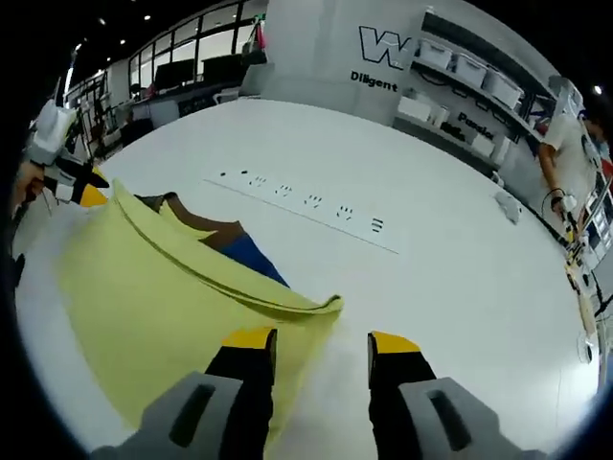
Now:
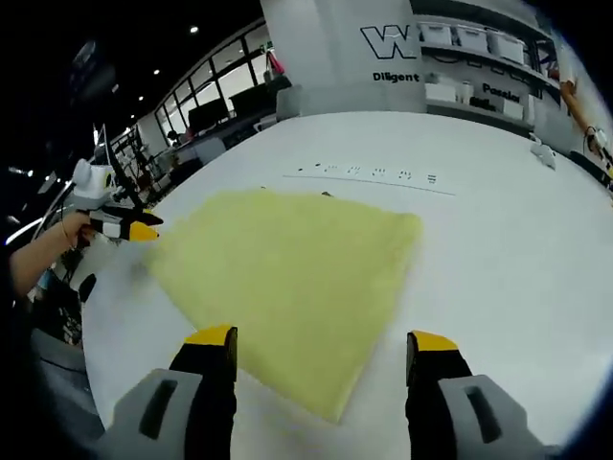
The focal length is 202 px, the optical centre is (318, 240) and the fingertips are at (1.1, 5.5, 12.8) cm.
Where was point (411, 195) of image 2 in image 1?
[343, 246]
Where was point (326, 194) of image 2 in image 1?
[237, 224]
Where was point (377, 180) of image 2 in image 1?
[307, 214]
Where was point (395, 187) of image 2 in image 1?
[326, 229]
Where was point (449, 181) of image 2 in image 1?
[397, 232]
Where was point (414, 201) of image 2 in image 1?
[344, 256]
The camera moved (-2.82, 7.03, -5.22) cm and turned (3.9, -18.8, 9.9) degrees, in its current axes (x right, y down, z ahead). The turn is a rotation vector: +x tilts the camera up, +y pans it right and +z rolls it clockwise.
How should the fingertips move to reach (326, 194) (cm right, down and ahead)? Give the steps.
Match in image 1: (237, 224)
Lens distortion: small
With the camera's turn undone = (237, 224) rotated by (-3.9, 18.8, -9.9) degrees = (307, 246)
Disparity in y = 246 − 194 = 52 px
Pixels from centre = 246 − 240 = 6 px
Depth = (focal length × move down − pixels from centre × move ahead) / disparity = (202 × 7.03 − 6 × (-5.22)) / 52 = (1420.06 − (-31.32)) / 52 = 1451.38 / 52 = 27.9 cm
Right of the camera = (x − centre x) × depth / focal length = (326 − 318) × 27.9 / 202 = 1.1 cm
Down from the camera = (y − centre y) × depth / focal length = (194 − 240) × 27.9 / 202 = -6.4 cm
Offset = (right, down, depth) − fingertips = (1.1, -6.4, 27.9) − (1.1, 5.5, 12.8) = (0.0, -11.9, 15.1) cm
Is that point where the fingertips would close? no
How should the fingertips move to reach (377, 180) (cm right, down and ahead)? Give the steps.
Match in image 1: (307, 214)
Lens distortion: too large to triangulate
Depth ≈ 28.2 cm
Right of the camera ≈ 8.9 cm
Down from the camera ≈ -8.8 cm
Offset = (right, down, depth) − fingertips = (8.9, -8.8, 28.2) − (1.1, 5.5, 12.8) = (7.8, -14.3, 15.4) cm
Is that point where the fingertips would close? no
